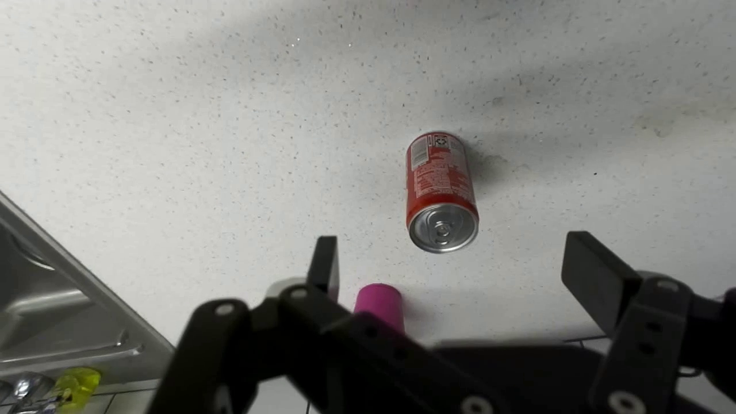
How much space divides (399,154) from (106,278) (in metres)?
0.437

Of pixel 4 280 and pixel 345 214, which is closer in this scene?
pixel 345 214

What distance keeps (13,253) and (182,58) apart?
654 millimetres

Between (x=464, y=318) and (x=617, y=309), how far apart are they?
1.578ft

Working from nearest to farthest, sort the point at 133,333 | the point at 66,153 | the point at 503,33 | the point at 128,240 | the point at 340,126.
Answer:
1. the point at 503,33
2. the point at 340,126
3. the point at 66,153
4. the point at 128,240
5. the point at 133,333

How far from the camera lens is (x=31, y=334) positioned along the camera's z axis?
776 mm

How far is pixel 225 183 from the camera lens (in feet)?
1.455

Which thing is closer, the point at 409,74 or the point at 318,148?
the point at 409,74

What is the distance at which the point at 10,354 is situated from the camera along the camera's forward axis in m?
0.758

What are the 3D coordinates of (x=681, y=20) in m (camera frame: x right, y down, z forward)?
(0.234, -0.138, 0.318)

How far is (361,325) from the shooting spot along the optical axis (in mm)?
93

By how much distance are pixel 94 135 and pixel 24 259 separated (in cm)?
52.5

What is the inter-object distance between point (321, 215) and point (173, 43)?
217mm

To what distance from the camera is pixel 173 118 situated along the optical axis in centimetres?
39.4

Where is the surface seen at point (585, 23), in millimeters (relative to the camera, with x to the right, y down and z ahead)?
(164, -138, 323)

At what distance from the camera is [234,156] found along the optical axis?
1.379 feet

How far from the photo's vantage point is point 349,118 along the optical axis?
38.5 centimetres

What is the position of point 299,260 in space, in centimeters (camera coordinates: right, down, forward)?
(-8.9, 7.2, 51.8)

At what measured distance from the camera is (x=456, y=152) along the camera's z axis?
362 mm

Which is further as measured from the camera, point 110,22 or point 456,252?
point 456,252

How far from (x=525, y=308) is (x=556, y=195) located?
198 millimetres

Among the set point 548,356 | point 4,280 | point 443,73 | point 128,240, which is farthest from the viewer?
point 4,280

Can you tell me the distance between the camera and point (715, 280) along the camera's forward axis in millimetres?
510
